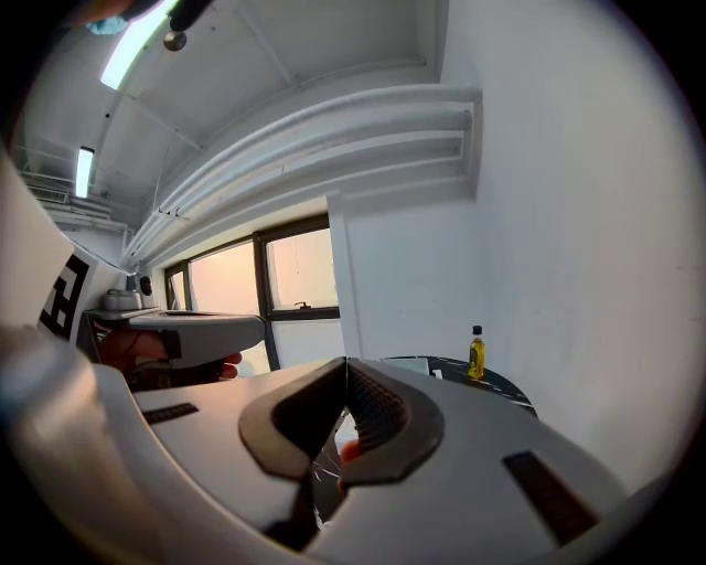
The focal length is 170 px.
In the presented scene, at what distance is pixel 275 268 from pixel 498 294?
1.913m

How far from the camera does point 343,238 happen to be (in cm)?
115.6

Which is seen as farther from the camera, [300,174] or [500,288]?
[300,174]

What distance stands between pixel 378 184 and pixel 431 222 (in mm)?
469

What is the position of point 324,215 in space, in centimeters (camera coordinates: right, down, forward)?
(-23.9, -57.8, 148.0)

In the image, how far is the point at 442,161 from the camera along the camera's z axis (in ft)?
3.300

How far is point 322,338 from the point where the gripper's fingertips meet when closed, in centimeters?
155.4

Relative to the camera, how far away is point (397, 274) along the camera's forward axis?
3.605ft

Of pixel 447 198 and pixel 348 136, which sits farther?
pixel 447 198

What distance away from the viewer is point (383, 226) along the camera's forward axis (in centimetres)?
112.2

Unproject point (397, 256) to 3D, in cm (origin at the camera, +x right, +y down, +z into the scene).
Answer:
(31.7, -14.7, 109.9)

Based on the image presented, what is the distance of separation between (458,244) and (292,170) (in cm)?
132.5

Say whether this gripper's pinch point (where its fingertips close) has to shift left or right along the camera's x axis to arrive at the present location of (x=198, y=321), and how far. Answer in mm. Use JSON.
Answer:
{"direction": "left", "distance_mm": 99}

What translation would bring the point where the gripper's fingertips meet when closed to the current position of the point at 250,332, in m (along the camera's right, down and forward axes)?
(-0.075, -0.008, 0.016)

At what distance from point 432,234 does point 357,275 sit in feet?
1.920

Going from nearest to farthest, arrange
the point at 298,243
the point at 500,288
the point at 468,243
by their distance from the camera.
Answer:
the point at 500,288 < the point at 468,243 < the point at 298,243

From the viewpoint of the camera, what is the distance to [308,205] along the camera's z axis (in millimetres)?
1299

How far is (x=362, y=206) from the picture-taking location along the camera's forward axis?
1157 millimetres

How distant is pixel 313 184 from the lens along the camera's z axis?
122.0cm

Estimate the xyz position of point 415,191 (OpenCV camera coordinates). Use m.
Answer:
(0.457, -0.615, 1.064)

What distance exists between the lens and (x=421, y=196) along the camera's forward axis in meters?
1.053

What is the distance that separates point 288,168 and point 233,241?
48.56 inches

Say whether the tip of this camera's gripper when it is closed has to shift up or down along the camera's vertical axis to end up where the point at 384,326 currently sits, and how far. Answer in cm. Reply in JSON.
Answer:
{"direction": "down", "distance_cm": 27.8}

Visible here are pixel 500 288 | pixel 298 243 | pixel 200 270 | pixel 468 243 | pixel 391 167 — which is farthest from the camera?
pixel 200 270

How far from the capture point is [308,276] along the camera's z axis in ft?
5.161

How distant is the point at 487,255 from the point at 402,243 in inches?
23.21

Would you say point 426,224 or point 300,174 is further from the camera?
point 300,174
